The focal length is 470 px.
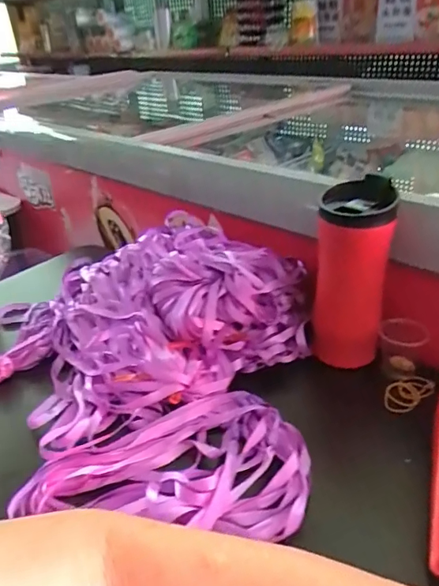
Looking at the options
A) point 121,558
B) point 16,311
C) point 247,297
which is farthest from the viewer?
point 16,311

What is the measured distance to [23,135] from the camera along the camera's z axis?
1.230 metres

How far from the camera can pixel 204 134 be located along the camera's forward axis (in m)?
1.031

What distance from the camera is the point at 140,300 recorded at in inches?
22.80

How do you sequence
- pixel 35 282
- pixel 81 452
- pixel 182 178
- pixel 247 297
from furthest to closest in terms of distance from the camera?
pixel 182 178
pixel 35 282
pixel 247 297
pixel 81 452

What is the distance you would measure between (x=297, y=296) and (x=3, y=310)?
427 millimetres

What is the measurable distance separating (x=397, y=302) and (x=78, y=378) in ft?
1.186

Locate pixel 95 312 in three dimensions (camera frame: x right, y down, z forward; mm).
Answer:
(-152, 24, 571)

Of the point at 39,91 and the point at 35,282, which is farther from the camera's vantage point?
the point at 39,91

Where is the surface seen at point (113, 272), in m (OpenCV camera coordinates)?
(-0.143, -0.027, 0.629)

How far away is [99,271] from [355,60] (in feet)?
8.013

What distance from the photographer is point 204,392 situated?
0.472 m

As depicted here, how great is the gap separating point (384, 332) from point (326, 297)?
82mm

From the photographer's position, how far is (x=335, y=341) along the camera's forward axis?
513mm

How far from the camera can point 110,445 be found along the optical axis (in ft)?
1.422

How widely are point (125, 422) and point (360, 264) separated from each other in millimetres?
277

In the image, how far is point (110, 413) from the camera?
1.577 feet

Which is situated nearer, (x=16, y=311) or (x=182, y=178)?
(x=16, y=311)

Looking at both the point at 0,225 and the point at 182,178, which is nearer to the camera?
the point at 0,225

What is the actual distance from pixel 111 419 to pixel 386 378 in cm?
29.5

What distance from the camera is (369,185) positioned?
0.492m

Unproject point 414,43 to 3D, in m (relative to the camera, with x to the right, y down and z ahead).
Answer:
(0.992, -1.268, 2.362)

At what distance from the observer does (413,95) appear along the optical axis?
161.6 centimetres
